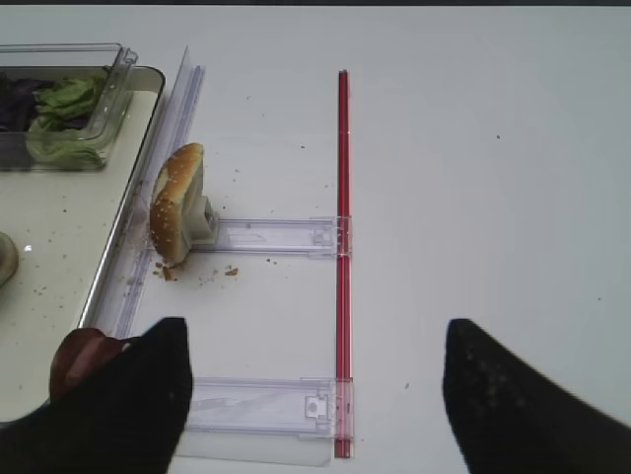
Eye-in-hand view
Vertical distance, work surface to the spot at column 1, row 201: 0 centimetres
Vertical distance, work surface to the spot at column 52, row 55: 4 centimetres
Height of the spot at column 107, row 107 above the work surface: 3 centimetres
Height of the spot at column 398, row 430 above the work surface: 0 centimetres
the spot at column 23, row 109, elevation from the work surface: 2 centimetres
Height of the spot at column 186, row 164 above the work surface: 8 centimetres
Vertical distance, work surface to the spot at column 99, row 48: 4 centimetres
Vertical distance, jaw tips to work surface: 22 centimetres
